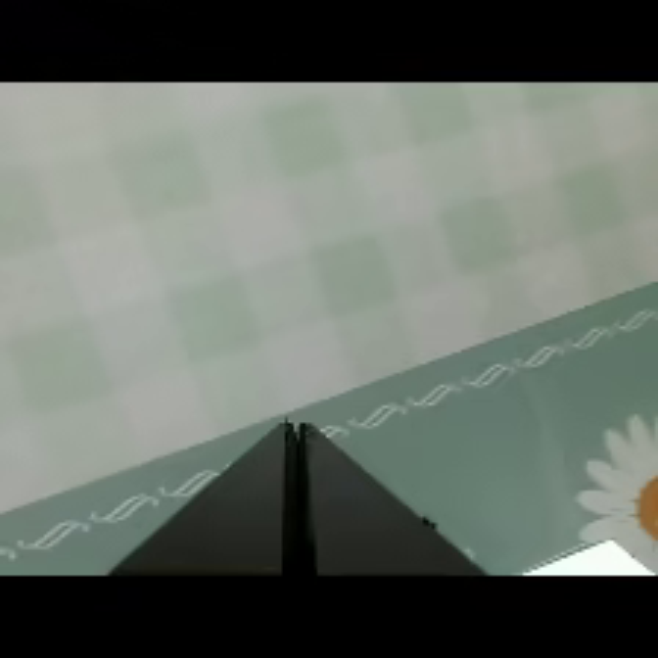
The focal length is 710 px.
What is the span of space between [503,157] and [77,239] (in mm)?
241

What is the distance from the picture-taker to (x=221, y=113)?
0.364m

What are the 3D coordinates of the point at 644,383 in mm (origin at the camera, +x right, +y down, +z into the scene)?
(205, 26, 429)

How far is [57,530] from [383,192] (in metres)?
0.241

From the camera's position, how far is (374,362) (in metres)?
0.382

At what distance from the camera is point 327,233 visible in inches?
14.82

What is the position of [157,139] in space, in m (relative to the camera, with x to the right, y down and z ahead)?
(-0.075, -0.101, 0.354)

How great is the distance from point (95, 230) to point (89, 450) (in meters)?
0.107

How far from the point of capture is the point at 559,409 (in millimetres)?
413

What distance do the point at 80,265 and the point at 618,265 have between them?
31.0cm

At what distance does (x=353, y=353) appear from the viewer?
37.8 centimetres

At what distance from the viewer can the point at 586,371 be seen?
16.46 inches

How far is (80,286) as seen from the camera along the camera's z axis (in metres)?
0.341

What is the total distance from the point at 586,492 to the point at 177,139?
1.000ft

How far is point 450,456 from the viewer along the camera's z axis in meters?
0.393

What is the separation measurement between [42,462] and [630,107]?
39.5 centimetres

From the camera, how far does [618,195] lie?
16.90 inches

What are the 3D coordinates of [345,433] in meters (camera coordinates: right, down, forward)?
(0.020, 0.050, 0.377)
